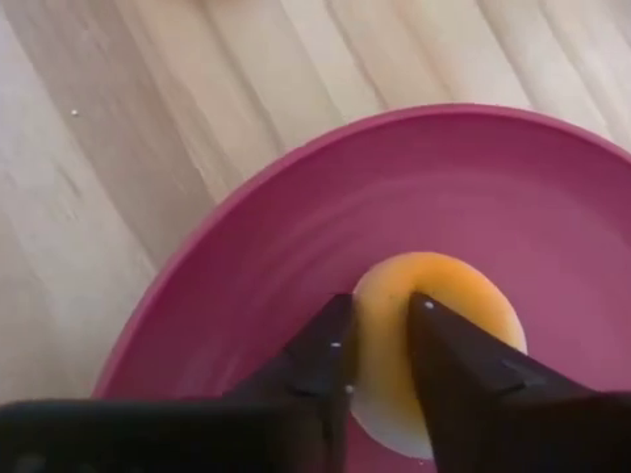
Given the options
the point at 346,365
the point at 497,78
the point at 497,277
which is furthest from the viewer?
the point at 497,78

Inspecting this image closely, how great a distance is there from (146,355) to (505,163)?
10.7 cm

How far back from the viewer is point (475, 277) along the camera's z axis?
10.6 cm

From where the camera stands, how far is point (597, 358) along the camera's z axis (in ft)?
0.418

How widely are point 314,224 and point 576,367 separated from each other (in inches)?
3.65

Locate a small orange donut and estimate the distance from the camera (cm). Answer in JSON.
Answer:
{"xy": [446, 296], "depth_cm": 10.2}

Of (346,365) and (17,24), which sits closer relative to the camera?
(346,365)

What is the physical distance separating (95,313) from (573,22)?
19.1cm

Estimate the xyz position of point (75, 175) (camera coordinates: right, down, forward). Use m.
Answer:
(-0.061, -0.016, 0.114)

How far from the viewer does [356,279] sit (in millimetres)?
117

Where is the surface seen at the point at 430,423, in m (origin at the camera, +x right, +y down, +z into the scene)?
(0.024, 0.039, 0.088)

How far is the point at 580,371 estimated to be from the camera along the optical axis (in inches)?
4.96

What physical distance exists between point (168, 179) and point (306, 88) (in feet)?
0.160

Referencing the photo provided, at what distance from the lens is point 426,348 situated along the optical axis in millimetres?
88

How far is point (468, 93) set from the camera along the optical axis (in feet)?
0.466

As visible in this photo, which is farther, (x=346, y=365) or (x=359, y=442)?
(x=359, y=442)

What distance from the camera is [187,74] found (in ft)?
0.408

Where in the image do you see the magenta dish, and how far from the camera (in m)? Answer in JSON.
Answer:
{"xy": [585, 197], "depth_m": 0.126}

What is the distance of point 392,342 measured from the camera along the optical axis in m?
0.097
